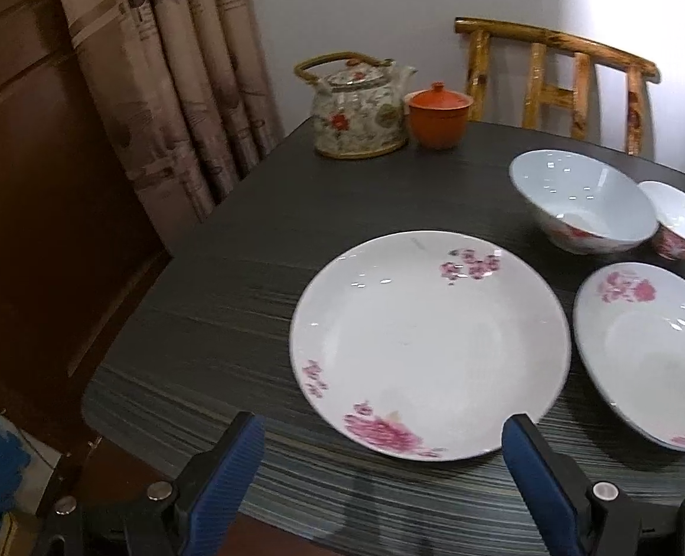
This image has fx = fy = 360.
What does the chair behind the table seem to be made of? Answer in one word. Wood
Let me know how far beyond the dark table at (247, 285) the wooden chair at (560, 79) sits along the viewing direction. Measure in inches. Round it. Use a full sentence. Subtracting the depth of the dark table at (247, 285) from that of the wooden chair at (560, 79) gives 9 inches.
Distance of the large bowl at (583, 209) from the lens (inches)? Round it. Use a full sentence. Seen from the camera, the large bowl at (583, 209) lies at a depth of 12 inches.
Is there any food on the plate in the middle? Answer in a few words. No, it's empty.
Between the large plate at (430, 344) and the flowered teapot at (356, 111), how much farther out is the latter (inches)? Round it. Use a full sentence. Relative to the large plate at (430, 344), the flowered teapot at (356, 111) is further back by 7 inches.
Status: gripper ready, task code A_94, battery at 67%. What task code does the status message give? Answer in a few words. Task code A_94
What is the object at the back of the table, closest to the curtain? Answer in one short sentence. It is a teapot with a floral pattern.
